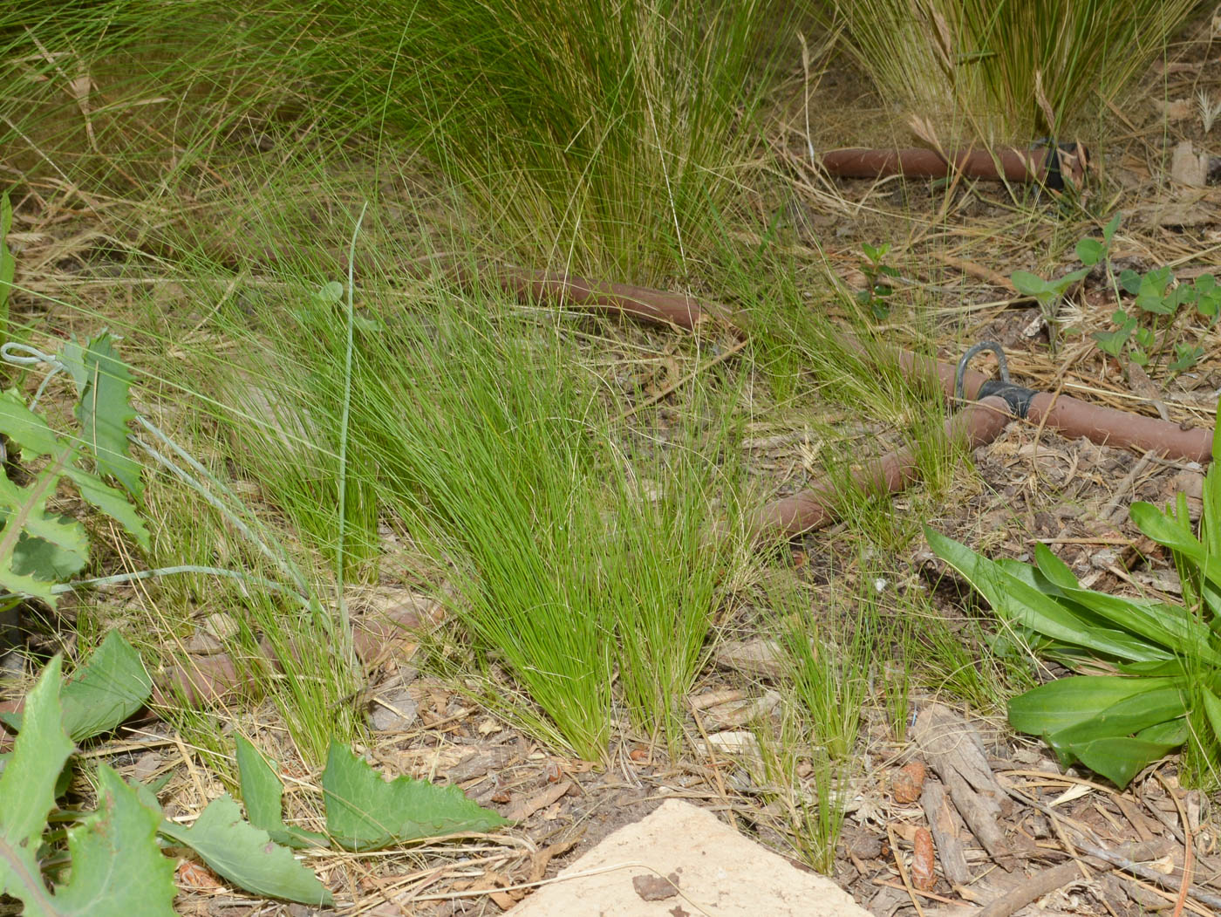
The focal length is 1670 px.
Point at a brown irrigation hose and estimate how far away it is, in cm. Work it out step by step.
Location: (911, 367)
Opposite edges: (501, 284), (1204, 461)
Apparent size = √((1204 - 501)² + (461 - 284)²) = 725 px
Actual size ≈ 37.9 cm
Distance from the camera = focal length · actual size / apparent size = 1670 · 37.9 / 725 = 87.3 cm
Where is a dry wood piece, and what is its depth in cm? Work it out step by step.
Location: (966, 776)
Opposite edges: (930, 705), (1012, 870)
Apparent size = √((1012 - 930)² + (870 - 705)²) = 184 px
Actual size ≈ 7.8 cm
Distance from the camera = focal length · actual size / apparent size = 1670 · 7.8 / 184 = 70.8 cm
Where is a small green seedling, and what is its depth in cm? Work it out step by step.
Location: (876, 280)
Opposite edges: (876, 247), (878, 320)
Apparent size = √((878 - 876)² + (320 - 247)²) = 73 px
Actual size ≈ 4.3 cm
Distance from the camera = focal length · actual size / apparent size = 1670 · 4.3 / 73 = 98.4 cm
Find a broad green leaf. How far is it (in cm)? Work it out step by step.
Location: (1037, 605)
Opposite edges: (924, 534), (1162, 659)
Apparent size = √((1162 - 924)² + (659 - 534)²) = 269 px
Actual size ≈ 11.8 cm
Distance from the camera = focal length · actual size / apparent size = 1670 · 11.8 / 269 = 73.3 cm
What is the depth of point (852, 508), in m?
0.807
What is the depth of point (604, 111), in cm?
98.9
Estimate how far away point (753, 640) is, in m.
0.769
